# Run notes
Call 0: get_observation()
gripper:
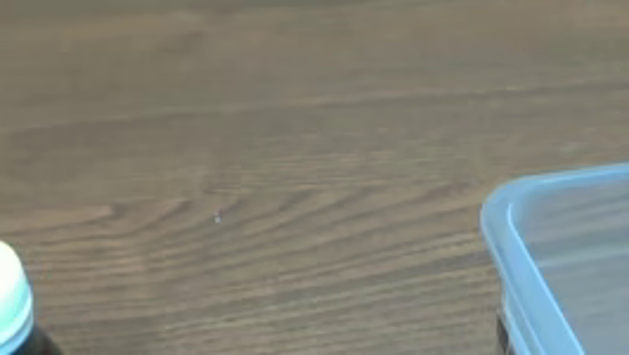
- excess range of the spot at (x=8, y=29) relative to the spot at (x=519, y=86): 11.2 centimetres
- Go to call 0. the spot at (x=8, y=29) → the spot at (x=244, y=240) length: 33.8 centimetres
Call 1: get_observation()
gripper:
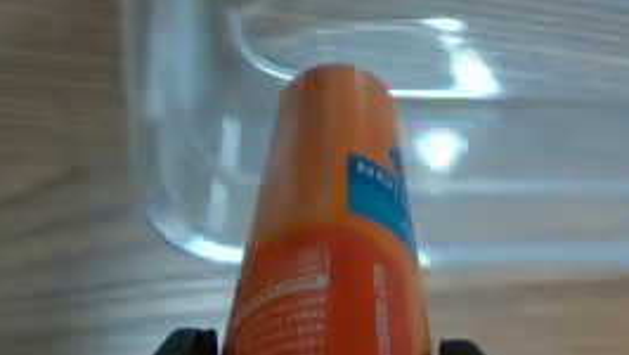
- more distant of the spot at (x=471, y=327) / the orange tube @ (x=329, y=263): the spot at (x=471, y=327)
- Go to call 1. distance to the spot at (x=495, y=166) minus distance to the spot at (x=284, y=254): 18.1 centimetres
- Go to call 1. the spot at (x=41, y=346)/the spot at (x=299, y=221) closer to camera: the spot at (x=299, y=221)
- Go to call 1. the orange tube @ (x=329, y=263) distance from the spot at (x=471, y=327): 22.4 centimetres
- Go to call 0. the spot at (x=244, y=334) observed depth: 33.1 centimetres
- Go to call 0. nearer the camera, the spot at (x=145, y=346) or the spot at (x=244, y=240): the spot at (x=145, y=346)
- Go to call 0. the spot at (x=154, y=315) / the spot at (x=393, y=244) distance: 11.5 centimetres
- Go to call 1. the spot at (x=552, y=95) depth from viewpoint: 27.2 centimetres
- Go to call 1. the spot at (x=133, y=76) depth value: 25.8 centimetres
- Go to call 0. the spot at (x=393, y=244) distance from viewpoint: 37.1 centimetres
